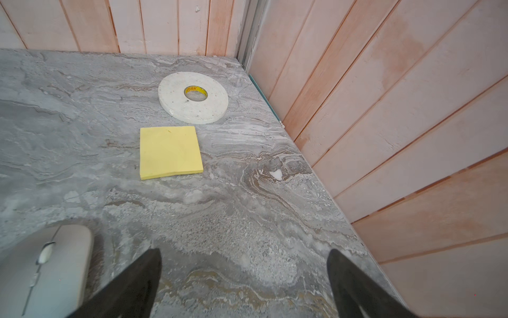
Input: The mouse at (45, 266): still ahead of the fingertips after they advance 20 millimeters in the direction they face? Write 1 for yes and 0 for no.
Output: 1
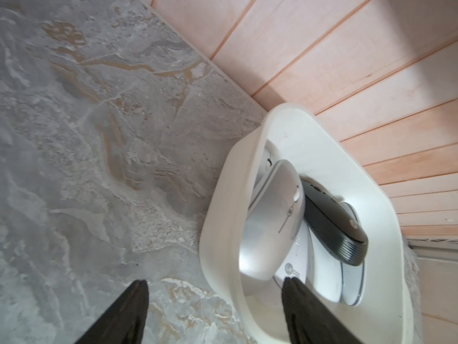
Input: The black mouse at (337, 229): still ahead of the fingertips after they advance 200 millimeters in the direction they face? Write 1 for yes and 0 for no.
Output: 0
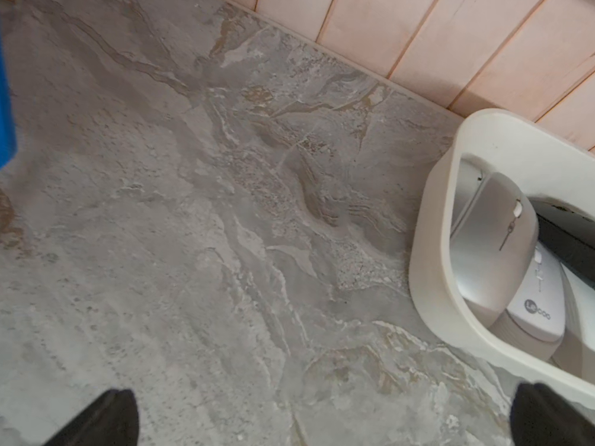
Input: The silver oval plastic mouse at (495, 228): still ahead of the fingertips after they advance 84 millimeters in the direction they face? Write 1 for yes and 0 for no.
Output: 1
